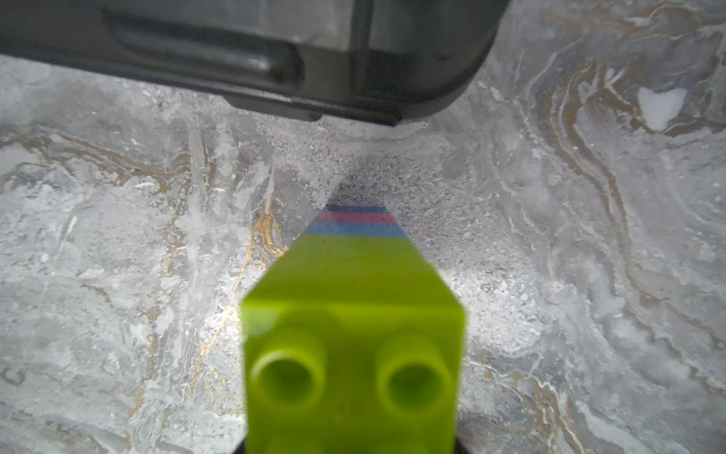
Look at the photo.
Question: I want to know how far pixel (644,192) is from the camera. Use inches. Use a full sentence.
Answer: Pixel (644,192) has a depth from the camera of 4.8 inches.

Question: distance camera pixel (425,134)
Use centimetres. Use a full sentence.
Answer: Pixel (425,134) has a depth from the camera of 12.0 centimetres.

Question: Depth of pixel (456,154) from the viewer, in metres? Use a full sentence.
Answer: Relative to the camera, pixel (456,154) sits at a depth of 0.121 metres.

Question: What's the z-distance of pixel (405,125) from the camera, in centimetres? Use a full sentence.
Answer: In this image, the depth of pixel (405,125) is roughly 11.9 centimetres.

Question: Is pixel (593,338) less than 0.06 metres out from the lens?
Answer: No

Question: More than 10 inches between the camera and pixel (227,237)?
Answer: No

